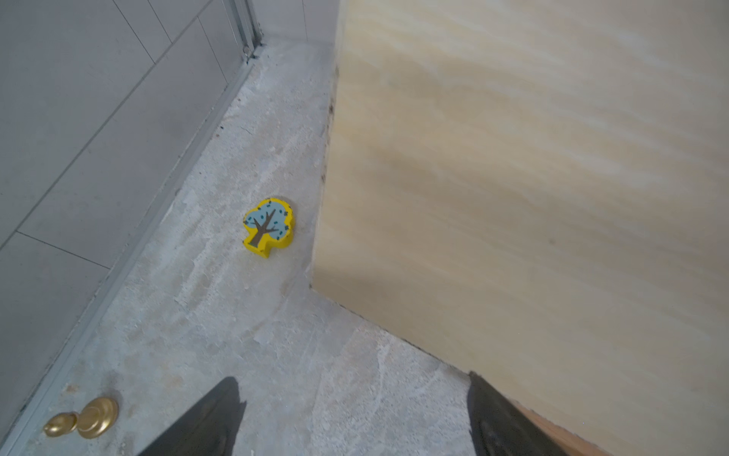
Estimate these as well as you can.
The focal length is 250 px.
Input: Should you shift left or right to be lined up with the yellow tree-shaped block at (268, 227)? Answer in JSON.
Output: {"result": "left"}
Input: What translation, sideways and vertical only, points the jaws at the small brass knob at (80, 422) in cm? No need to be exact. Answer in JSON. Count right and down as positive.
Output: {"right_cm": -21, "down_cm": 11}
Input: How far into the scene is the yellow tree-shaped block at (268, 227), counting from the camera in cm? No need to be exact. Answer in JSON.
Output: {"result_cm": 25}
Input: If we only count the gripper's forward direction, how far is the small brass knob at (80, 422) from the fingertips in cm? No need to be exact. Answer in JSON.
Output: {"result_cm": 5}
